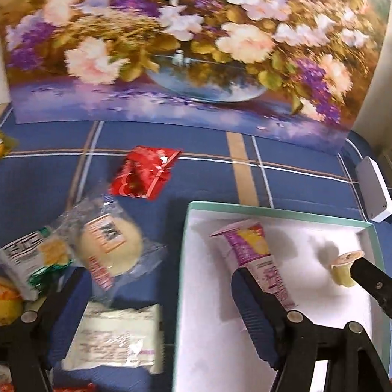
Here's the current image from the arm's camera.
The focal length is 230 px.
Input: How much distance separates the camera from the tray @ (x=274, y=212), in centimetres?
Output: The depth is 24.9 centimetres.
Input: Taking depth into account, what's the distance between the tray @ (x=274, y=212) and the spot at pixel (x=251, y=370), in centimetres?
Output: Just about 16.9 centimetres.
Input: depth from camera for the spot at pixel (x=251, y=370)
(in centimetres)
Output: It's about 17.3 centimetres away.
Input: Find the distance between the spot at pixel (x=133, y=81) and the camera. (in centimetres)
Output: Close to 28.0 centimetres.
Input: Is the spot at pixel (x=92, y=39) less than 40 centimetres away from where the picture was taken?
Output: Yep
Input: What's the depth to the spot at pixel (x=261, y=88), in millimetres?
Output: Around 301 millimetres.
